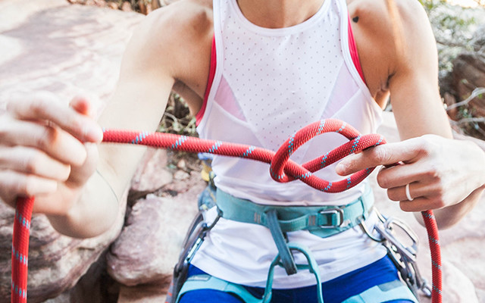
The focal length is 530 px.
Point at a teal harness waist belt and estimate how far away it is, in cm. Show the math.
Location: (298, 213)
Endpoints: (219, 209), (366, 217)
Span in pixels = √((366 - 219)² + (217 - 209)²) = 147 px
Physical span ≈ 22.2 cm
Depth = focal length × physical span / span in pixels = 530 × 22.2 / 147 = 80.0 cm
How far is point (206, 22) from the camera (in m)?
0.79
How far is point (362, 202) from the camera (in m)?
0.82
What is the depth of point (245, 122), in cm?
77.9
